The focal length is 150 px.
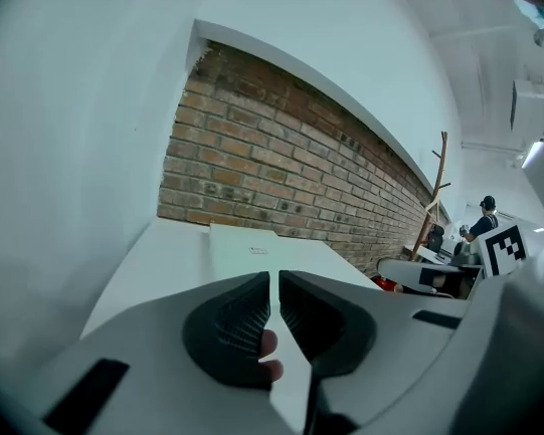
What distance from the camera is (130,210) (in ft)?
1.011

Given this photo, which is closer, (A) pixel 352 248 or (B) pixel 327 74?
(B) pixel 327 74

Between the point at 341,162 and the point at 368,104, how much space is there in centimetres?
29.9

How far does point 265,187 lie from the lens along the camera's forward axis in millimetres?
599

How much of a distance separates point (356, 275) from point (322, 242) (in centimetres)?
26.9

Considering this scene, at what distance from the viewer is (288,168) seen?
606 mm

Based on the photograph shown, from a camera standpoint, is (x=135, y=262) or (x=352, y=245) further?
(x=352, y=245)

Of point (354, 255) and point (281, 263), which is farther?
point (354, 255)

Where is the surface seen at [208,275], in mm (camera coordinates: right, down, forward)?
(-151, 143, 346)

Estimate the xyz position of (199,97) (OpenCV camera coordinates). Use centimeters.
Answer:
(-24.8, -40.1, 39.3)

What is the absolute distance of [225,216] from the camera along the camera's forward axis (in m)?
0.581

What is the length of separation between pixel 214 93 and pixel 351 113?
1.948 ft

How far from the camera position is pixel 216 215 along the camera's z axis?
1.857ft

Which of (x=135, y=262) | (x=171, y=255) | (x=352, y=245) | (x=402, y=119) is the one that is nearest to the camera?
(x=135, y=262)

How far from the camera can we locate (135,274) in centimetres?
25.0

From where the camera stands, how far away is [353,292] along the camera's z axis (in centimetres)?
7.2

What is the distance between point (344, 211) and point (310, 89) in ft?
2.115

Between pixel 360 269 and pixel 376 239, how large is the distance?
273 millimetres

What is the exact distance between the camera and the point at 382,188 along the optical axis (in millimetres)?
900

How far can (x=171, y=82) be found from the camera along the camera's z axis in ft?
0.945

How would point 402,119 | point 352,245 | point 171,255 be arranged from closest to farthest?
point 171,255 < point 402,119 < point 352,245

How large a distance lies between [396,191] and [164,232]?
1.459 metres

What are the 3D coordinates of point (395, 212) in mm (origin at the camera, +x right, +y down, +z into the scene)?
(1034, -17, 1077)
